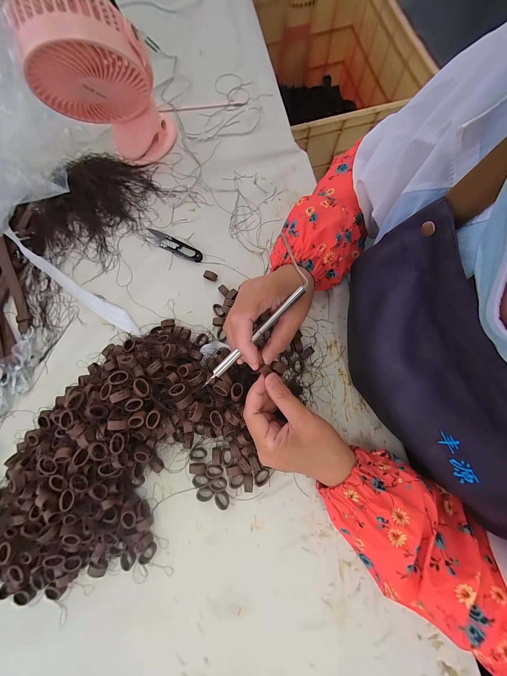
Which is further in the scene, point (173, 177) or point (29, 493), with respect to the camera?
point (173, 177)

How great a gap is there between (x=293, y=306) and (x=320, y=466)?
0.508 ft

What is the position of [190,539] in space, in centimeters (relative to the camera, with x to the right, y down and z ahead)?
(-7.6, 24.5, 28.7)

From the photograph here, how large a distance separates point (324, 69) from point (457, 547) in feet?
6.10

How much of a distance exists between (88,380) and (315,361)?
293mm

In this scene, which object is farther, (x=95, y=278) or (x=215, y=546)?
(x=95, y=278)

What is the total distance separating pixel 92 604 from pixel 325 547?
0.902 ft

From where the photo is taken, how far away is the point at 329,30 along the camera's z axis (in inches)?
41.87

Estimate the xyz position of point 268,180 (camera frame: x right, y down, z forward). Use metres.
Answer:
(0.024, -0.260, 0.391)

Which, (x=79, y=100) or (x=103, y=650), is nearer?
(x=103, y=650)

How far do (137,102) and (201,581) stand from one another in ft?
2.07

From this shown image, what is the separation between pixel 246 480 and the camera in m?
0.29

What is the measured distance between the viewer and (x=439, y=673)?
0.791 feet

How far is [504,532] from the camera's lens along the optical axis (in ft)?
0.55

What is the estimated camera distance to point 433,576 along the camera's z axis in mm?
196

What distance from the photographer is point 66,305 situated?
35.9cm

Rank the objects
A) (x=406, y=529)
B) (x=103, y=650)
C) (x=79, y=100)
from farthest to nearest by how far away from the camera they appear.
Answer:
(x=79, y=100) > (x=103, y=650) > (x=406, y=529)

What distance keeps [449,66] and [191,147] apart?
34.8 cm

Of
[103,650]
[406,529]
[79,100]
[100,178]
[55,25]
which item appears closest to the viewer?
[406,529]

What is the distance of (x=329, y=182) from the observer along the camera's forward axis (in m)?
0.31

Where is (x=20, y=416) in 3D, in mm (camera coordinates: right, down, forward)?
(-320, 108, 324)

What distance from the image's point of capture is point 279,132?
396 millimetres

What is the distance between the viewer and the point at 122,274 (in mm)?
363
